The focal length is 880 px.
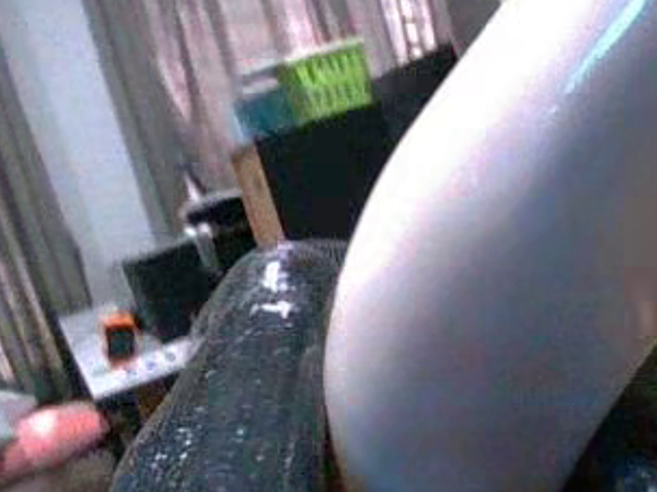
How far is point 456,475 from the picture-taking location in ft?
0.20

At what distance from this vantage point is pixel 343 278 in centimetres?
6.7

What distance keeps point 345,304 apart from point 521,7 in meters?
0.03

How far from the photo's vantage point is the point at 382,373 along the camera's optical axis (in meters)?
0.06

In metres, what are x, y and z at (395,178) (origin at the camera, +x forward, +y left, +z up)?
(0.064, -0.005, 0.005)

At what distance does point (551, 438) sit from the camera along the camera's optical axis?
0.06m

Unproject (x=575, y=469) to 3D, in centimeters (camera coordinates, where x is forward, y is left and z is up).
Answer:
(6.5, -1.8, -1.7)

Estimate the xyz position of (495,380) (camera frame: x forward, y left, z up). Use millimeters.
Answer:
(59, -11, -9)

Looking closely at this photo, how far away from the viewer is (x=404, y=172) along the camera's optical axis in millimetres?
63

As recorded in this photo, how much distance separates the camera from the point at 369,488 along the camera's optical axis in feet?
0.21

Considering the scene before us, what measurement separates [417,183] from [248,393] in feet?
0.07

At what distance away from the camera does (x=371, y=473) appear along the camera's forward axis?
2.49 inches

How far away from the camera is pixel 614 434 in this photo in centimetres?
6.6

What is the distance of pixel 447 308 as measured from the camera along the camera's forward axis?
58 mm
